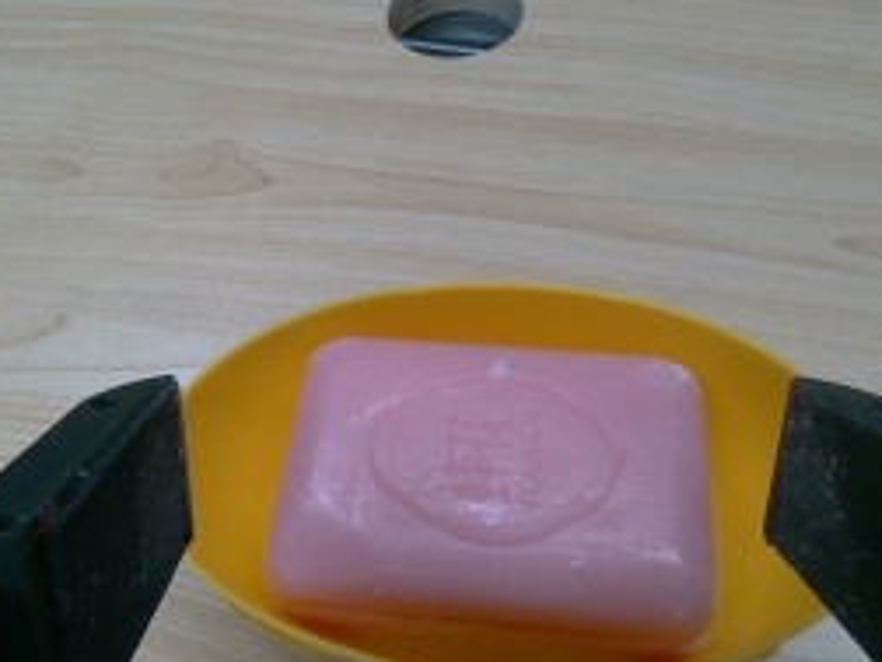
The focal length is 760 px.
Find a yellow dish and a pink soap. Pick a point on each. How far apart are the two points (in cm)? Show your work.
Yellow dish: at (246, 429), depth ≈ 15.4 cm
Pink soap: at (491, 488), depth ≈ 13.3 cm
Offset in the image plane ≈ 4.8 cm
Depth offset = 15.4 − 13.3 = 2.1 cm
Straight-line distance = √(offset in the image plane² + depth offset²) = √(4.8² + 2.1²) = 5.2 cm
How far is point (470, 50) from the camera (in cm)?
27.4
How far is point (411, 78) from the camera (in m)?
0.264
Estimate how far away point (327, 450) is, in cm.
13.8
